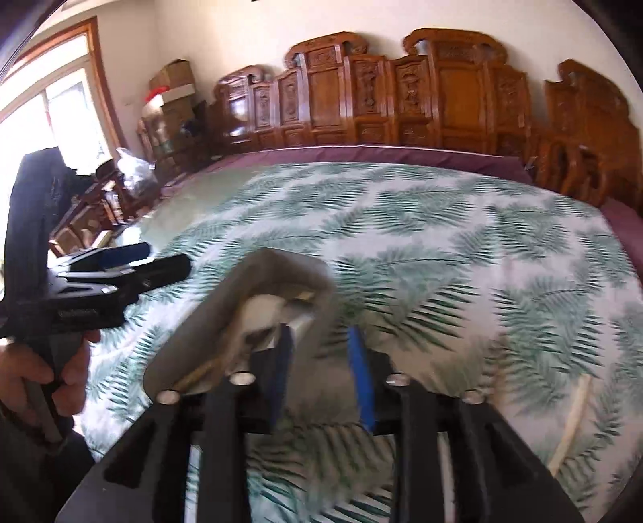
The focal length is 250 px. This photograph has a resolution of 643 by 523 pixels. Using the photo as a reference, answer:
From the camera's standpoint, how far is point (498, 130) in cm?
75.2

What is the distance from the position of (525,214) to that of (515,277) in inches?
7.38

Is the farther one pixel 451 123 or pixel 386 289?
pixel 451 123

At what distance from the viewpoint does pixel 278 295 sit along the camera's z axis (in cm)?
28.9

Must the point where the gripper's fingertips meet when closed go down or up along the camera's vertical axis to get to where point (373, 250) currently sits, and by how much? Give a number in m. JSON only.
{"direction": "up", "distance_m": 0.065}

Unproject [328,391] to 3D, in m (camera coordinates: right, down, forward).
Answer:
(0.007, 0.104, 0.198)

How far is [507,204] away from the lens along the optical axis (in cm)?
35.4

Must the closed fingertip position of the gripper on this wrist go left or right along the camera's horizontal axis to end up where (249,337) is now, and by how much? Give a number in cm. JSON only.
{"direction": "left", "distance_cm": 7.2}

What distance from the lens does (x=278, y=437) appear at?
17.1cm

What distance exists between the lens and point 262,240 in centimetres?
39.4

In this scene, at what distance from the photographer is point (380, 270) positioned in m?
0.294

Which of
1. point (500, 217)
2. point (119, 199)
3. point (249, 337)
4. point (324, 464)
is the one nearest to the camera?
point (324, 464)

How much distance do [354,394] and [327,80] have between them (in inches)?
55.33

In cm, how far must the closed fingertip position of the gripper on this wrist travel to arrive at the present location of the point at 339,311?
11.8

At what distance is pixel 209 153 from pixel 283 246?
1.755 metres

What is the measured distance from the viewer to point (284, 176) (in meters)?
0.612

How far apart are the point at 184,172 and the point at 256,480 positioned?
6.078 ft

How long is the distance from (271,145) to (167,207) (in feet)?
3.136

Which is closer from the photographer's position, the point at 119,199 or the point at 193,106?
the point at 119,199

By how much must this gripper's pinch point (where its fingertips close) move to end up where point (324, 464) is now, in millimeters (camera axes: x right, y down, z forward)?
(2, 112, 20)

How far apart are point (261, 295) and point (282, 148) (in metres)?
1.375

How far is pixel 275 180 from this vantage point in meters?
0.610

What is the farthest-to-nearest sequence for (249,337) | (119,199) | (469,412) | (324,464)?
1. (119,199)
2. (249,337)
3. (324,464)
4. (469,412)

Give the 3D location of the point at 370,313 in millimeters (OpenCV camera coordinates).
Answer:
(52, 44, 252)

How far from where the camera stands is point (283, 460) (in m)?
0.155

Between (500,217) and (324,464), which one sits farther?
(500,217)

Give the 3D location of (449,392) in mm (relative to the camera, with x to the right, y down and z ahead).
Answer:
(110, 102, 171)
